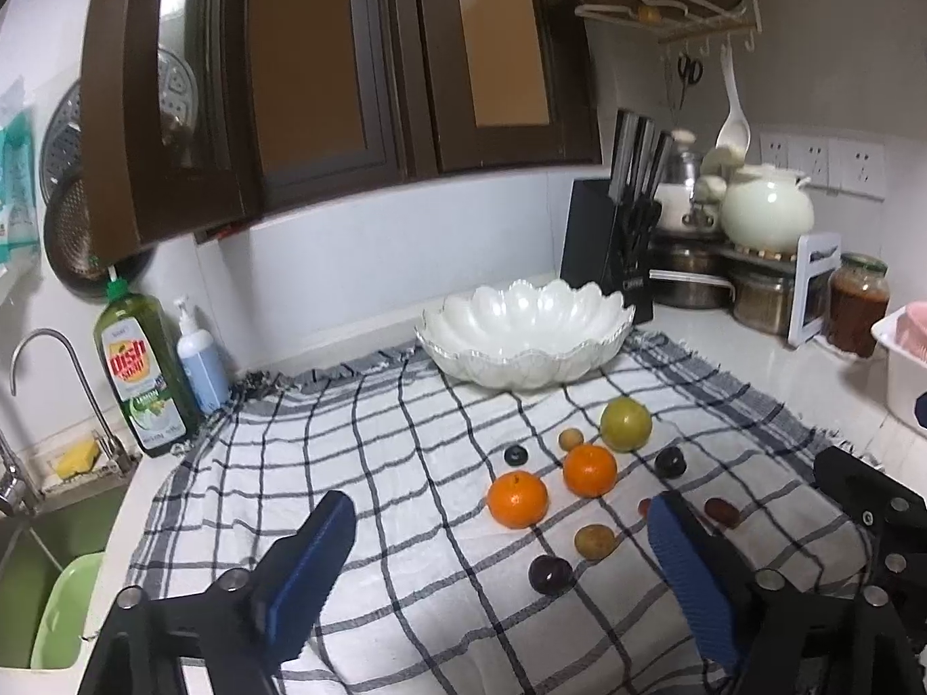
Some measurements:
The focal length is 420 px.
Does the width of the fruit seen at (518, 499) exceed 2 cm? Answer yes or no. Yes.
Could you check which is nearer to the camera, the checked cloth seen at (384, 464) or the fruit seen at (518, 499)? The fruit.
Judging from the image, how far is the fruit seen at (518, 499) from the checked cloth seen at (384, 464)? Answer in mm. Around 162 mm.
